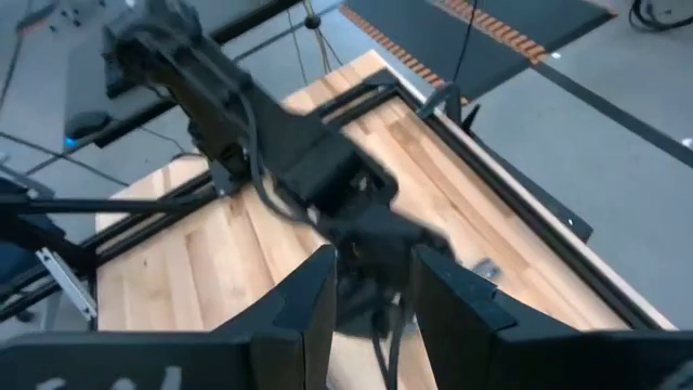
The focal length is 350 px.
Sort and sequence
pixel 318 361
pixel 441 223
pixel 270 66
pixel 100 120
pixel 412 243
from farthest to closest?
pixel 270 66
pixel 100 120
pixel 441 223
pixel 412 243
pixel 318 361

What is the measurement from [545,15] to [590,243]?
1.444m

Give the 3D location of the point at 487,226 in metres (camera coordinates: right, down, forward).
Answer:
(0.225, 0.046, 0.547)

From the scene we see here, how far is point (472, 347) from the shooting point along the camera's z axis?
6.8 cm

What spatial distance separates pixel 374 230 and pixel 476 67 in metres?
1.946

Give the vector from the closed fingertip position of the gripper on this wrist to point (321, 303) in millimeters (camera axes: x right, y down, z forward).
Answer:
(-15, 4, -36)

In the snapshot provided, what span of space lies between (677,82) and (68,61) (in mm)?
2399

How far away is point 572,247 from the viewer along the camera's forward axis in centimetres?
48.5

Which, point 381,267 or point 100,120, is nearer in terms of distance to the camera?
point 381,267

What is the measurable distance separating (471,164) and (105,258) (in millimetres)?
740

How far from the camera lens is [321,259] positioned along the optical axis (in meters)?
0.092

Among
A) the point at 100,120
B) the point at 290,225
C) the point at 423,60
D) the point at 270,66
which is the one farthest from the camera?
the point at 270,66

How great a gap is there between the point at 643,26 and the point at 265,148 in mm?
2313

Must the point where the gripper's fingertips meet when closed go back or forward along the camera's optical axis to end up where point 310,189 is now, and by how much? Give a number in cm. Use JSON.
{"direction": "forward", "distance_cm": 17.6}

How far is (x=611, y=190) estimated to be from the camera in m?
1.366

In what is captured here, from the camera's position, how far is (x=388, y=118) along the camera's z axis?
72.8cm

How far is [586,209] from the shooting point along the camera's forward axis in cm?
134.8

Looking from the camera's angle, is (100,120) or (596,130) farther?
(596,130)

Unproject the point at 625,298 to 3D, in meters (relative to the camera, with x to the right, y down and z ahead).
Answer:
(0.353, 0.126, 0.436)

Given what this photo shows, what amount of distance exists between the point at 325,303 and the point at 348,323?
0.274 meters

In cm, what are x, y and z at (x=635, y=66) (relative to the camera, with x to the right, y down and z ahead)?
(138.0, -62.0, 165.0)

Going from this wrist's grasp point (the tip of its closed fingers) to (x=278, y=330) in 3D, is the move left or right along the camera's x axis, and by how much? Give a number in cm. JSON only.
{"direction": "left", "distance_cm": 2.1}

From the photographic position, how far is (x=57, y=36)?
3.746 metres

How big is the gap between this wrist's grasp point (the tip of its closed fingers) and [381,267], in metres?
0.178

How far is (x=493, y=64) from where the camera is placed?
1908 millimetres

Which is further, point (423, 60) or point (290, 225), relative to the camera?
point (423, 60)

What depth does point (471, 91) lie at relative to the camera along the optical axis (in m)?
1.849
